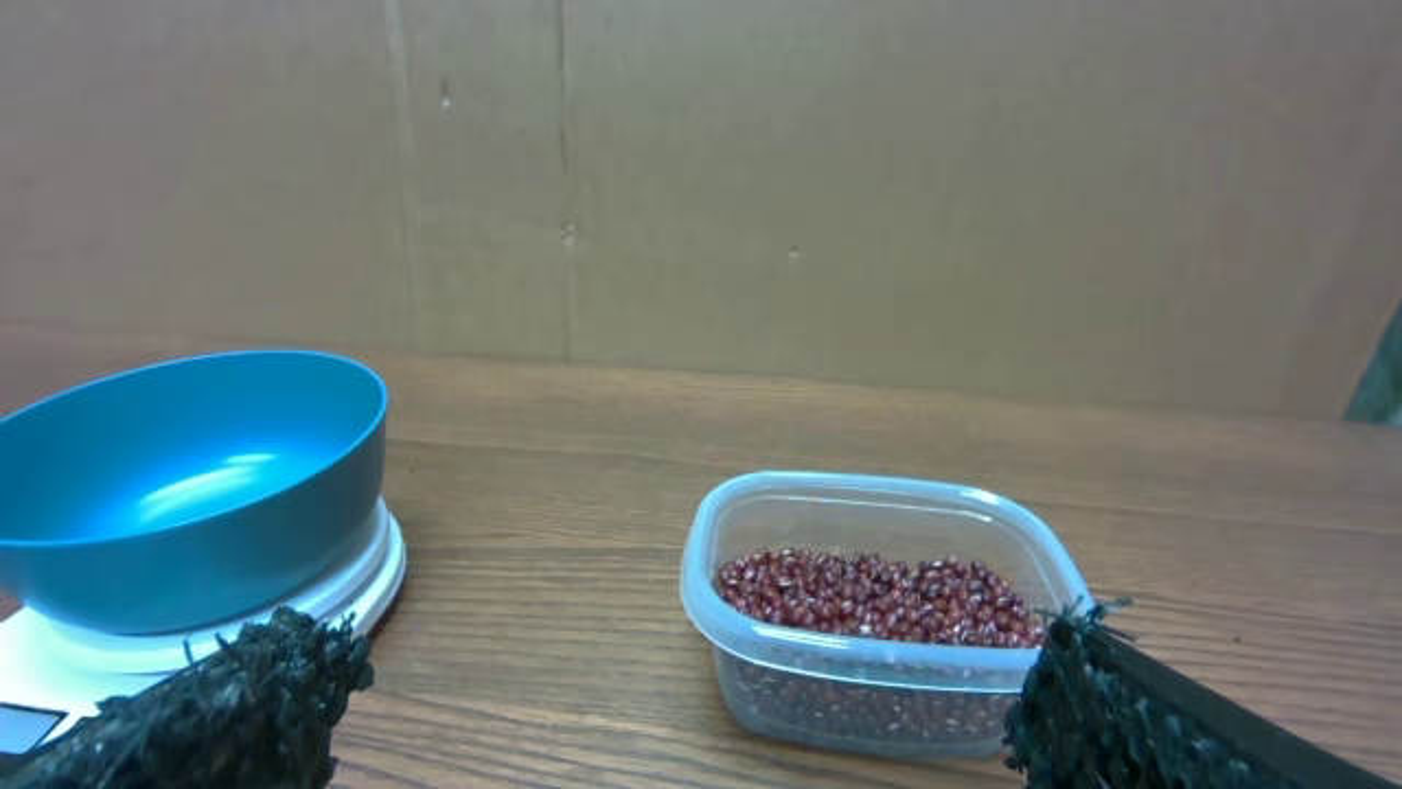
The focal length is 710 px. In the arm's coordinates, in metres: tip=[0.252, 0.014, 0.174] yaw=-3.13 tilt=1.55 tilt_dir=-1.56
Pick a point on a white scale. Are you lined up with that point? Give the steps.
White scale: at (329, 590)
Going straight down, the gripper lands: below the picture
Offset right in the picture ≈ -0.155 m
Offset up in the picture ≈ 0.170 m
Picture right, in the arm's axes = (cos(yaw), sin(yaw)) = (cos(-3.13), sin(-3.13)) = (-1.000, -0.012)
Picture up, in the arm's axes = (-sin(yaw), cos(yaw)) = (0.012, -1.000)
Move = offset right × picture right + offset up × picture up = -0.155 × (-1.000, -0.012) + 0.170 × (0.012, -1.000) = (0.157, -0.168) m
Goal = tip + move = (0.252, 0.014) + (0.157, -0.168) = (0.409, -0.154) m
Distance to move = √(0.157² + (-0.168)²) = 0.230 m
Lined up (within 0.02 m)? 0.230 ≥ 0.02, so no
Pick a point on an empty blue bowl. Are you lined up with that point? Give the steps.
Empty blue bowl: at (185, 485)
Going straight down, the gripper lands: below the picture
Offset right in the picture ≈ -0.264 m
Offset up in the picture ≈ 0.241 m
Picture right, in the arm's axes = (cos(yaw), sin(yaw)) = (cos(-3.13), sin(-3.13)) = (-1.000, -0.012)
Picture up, in the arm's axes = (-sin(yaw), cos(yaw)) = (0.012, -1.000)
Move = offset right × picture right + offset up × picture up = -0.264 × (-1.000, -0.012) + 0.241 × (0.012, -1.000) = (0.267, -0.238) m
Goal = tip + move = (0.252, 0.014) + (0.267, -0.238) = (0.519, -0.224) m
Distance to move = √(0.267² + (-0.238)²) = 0.358 m
Lined up (within 0.02 m)? 0.358 ≥ 0.02, so no
